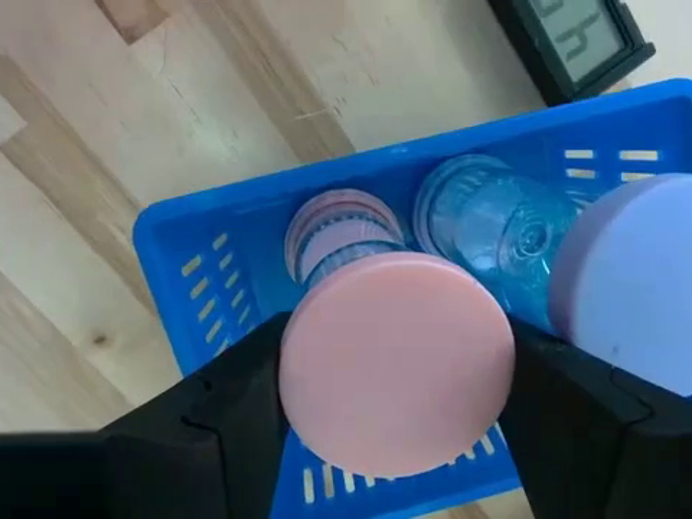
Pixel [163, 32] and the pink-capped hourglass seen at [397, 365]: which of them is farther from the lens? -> pixel [163, 32]
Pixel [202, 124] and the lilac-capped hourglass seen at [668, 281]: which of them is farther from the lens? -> pixel [202, 124]
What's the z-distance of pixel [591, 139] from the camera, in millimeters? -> approximately 147 millimeters
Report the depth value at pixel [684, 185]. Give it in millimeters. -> approximately 77 millimeters
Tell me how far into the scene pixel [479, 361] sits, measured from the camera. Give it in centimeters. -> approximately 8.7 centimeters
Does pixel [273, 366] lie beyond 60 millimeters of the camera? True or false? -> true
